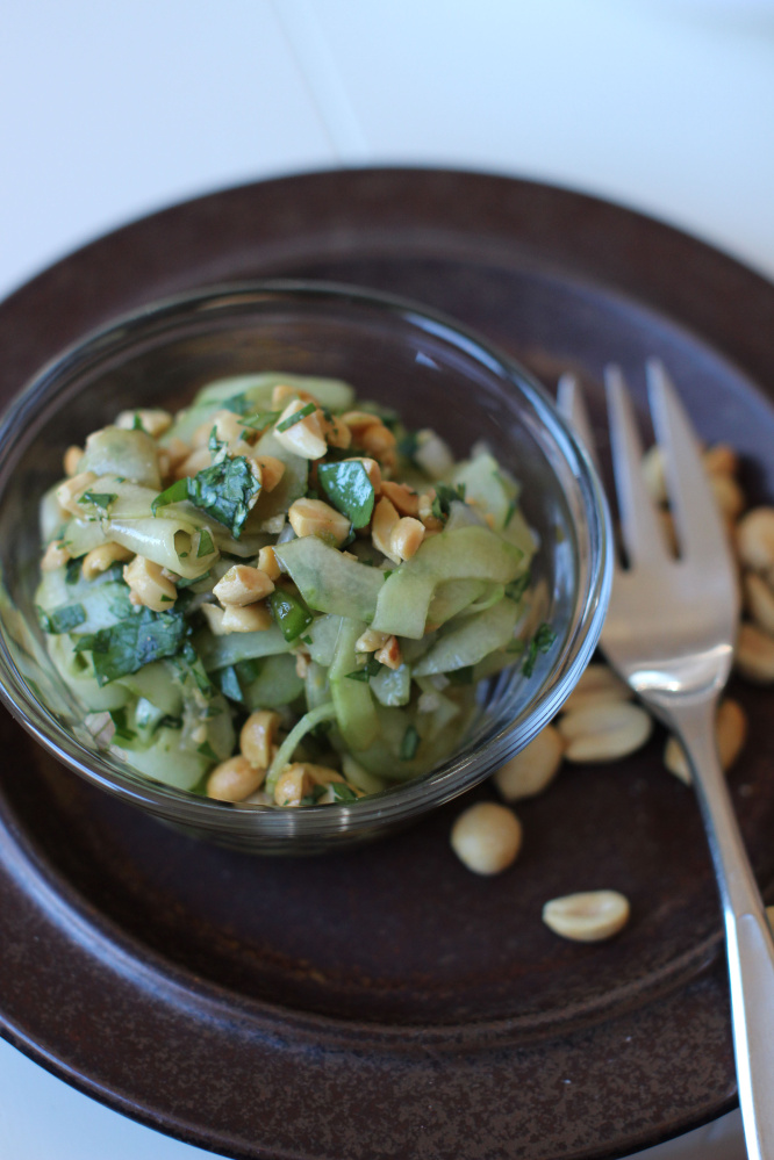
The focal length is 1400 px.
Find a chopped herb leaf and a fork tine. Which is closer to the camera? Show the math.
Chopped herb leaf: at (134, 642), depth: about 20.3 cm
Fork tine: at (685, 475), depth: about 25.4 cm
Compare the depths: 20.3 < 25.4
Answer: chopped herb leaf
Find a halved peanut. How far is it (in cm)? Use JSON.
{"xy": [604, 732], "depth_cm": 23.7}
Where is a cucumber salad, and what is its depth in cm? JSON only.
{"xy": [280, 592], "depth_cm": 20.1}
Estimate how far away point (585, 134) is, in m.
0.310
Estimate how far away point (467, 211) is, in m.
0.275
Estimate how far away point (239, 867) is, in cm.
22.3
